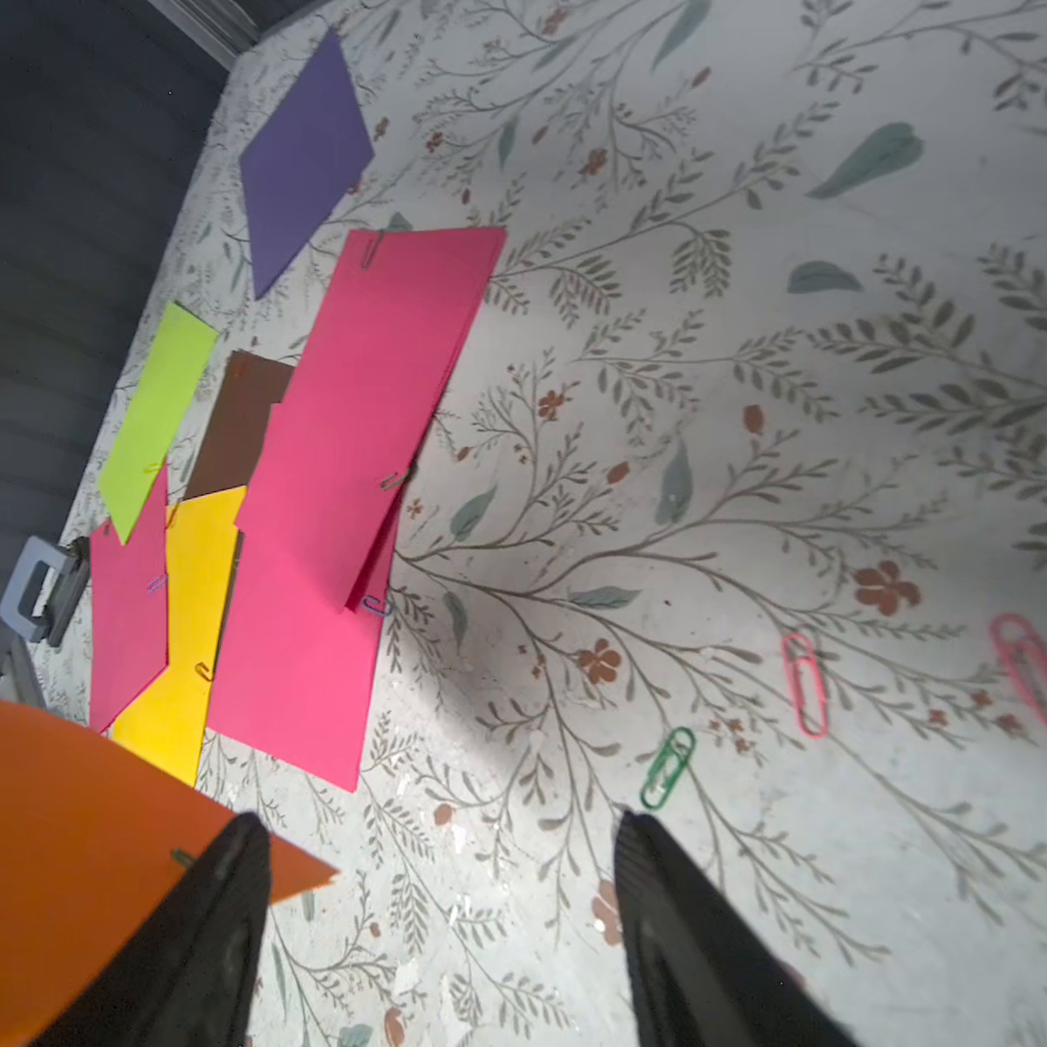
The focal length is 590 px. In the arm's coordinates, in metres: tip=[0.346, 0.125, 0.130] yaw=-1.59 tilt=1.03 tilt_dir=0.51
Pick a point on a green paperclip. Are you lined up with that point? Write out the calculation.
Green paperclip: at (674, 754)
Going straight down, the gripper lands at: (705, 806)
Offset right in the image ≈ -0.007 m
Offset up in the image ≈ 0.014 m
Image right, in the arm's axes = (cos(yaw), sin(yaw)) = (cos(-1.59), sin(-1.59)) = (-0.019, -1.000)
Image up, in the arm's axes = (-sin(yaw), cos(yaw)) = (1.000, -0.019)
Move = offset right × image right + offset up × image up = -0.007 × (-0.019, -1.000) + 0.014 × (1.000, -0.019) = (0.014, 0.007) m
Goal = tip + move = (0.346, 0.125) + (0.014, 0.007) = (0.360, 0.132) m
Distance to move = √(0.014² + 0.007²) = 0.016 m
Lined up (within 0.02 m)? 0.016 < 0.02, so yes
